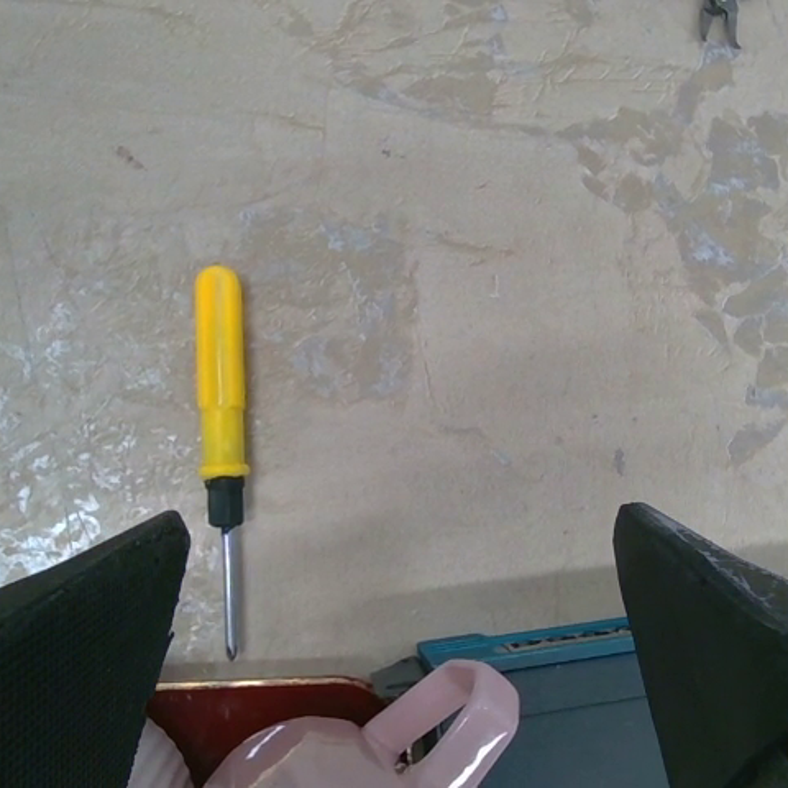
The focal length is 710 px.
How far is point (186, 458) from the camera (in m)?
0.27
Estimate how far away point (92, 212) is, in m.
0.28
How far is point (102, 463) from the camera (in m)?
0.27
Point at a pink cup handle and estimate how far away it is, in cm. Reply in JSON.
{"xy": [481, 737], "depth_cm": 18.5}
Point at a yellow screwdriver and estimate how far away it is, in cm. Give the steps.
Location: (220, 384)
Endpoints: (217, 266), (231, 658)
Size in pixels = √((231 − 217)² + (658 − 266)²) = 392 px
Real size ≈ 14.7 cm
Depth = focal length × real size ÷ size in pixels = 710 × 14.7 ÷ 392 = 26.6 cm
